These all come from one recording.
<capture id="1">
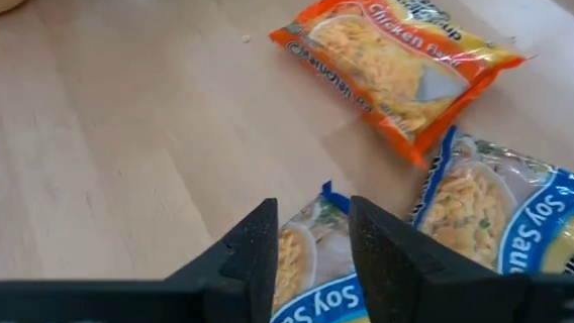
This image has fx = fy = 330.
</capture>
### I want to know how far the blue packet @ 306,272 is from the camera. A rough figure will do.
roughly 16 cm

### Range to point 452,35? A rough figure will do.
roughly 22 cm

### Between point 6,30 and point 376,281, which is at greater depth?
point 6,30

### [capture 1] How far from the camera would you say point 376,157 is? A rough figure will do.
roughly 22 cm

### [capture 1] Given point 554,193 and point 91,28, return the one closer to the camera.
point 554,193

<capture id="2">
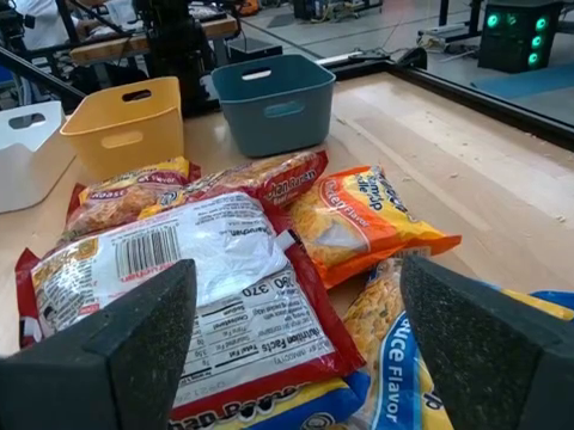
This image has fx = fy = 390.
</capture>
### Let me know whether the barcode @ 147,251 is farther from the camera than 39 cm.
no

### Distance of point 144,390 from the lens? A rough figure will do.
roughly 7 cm

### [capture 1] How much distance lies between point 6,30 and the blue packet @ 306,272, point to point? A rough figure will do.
roughly 32 cm

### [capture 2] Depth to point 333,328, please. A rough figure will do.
roughly 17 cm

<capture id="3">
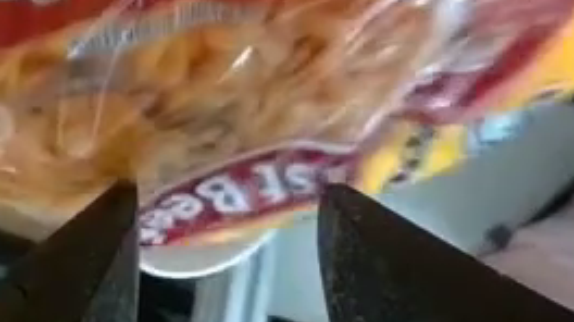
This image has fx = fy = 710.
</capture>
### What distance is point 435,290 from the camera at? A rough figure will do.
roughly 8 cm

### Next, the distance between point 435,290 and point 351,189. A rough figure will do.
roughly 3 cm

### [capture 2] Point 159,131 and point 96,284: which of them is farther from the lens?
point 159,131

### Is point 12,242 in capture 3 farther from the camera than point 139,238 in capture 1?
yes

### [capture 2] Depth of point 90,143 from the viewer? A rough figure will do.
roughly 43 cm

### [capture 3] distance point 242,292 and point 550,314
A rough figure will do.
roughly 18 cm

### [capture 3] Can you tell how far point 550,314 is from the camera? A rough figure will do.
roughly 7 cm

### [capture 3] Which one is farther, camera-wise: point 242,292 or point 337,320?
point 242,292

